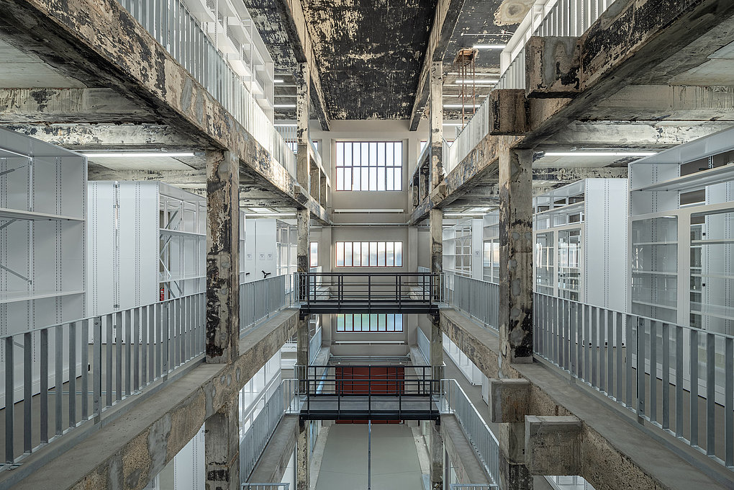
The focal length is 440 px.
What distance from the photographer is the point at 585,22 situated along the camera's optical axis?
13.0 ft

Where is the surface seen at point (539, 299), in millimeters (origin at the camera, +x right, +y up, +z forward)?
(2423, -764, 6141)

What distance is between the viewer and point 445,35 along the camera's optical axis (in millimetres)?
11148

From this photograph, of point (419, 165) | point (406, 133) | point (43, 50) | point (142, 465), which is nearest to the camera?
point (43, 50)

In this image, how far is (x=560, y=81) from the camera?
376 centimetres

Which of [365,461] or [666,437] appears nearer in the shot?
[666,437]

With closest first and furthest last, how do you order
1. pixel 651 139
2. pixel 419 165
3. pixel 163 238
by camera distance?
pixel 651 139 → pixel 163 238 → pixel 419 165

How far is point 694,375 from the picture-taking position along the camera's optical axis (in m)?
3.21

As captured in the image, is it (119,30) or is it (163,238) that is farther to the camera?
(163,238)

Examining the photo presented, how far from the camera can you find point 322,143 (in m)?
22.8

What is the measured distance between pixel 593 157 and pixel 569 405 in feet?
21.5

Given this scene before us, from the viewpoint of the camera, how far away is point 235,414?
630cm

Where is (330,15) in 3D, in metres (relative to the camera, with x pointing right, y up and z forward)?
(-1.02, 6.41, 12.22)

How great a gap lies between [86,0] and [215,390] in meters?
4.20

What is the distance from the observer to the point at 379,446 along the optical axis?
16.3 m

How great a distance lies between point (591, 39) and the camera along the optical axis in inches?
141

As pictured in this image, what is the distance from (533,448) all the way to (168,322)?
4.07 metres

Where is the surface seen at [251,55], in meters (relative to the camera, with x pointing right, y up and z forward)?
(-2.45, 4.01, 9.27)

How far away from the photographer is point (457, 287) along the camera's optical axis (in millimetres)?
11250

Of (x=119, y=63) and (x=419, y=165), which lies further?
(x=419, y=165)

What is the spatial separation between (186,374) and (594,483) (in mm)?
4460

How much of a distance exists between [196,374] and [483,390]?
1028 cm

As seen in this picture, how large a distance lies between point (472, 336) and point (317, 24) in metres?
9.92
